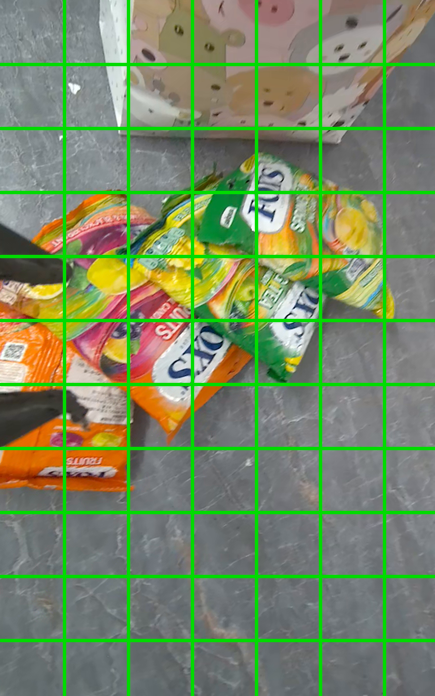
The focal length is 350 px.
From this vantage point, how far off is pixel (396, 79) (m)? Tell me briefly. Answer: From the viewpoint of this photo, pixel (396, 79) is 0.387 meters away.
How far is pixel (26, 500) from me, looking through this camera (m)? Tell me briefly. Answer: The distance from the camera to pixel (26, 500) is 0.253 meters.
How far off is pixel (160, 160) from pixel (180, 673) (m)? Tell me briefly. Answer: The estimated distance from pixel (160, 160) to pixel (180, 673) is 0.393 meters.
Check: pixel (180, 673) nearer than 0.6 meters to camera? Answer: Yes.
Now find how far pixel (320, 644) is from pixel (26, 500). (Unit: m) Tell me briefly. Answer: The segment joining pixel (26, 500) and pixel (320, 644) has a length of 0.234 meters.
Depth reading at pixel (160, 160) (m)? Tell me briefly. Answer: The camera is separated from pixel (160, 160) by 0.310 meters.
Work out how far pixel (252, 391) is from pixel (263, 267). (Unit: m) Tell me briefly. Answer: distance from pixel (252, 391) to pixel (263, 267) is roughly 0.103 meters
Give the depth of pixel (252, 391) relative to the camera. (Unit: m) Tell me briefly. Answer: Along the camera's viewing axis, pixel (252, 391) is 0.295 meters out.
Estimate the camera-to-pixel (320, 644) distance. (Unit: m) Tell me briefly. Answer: From the viewpoint of this photo, pixel (320, 644) is 0.278 meters away.
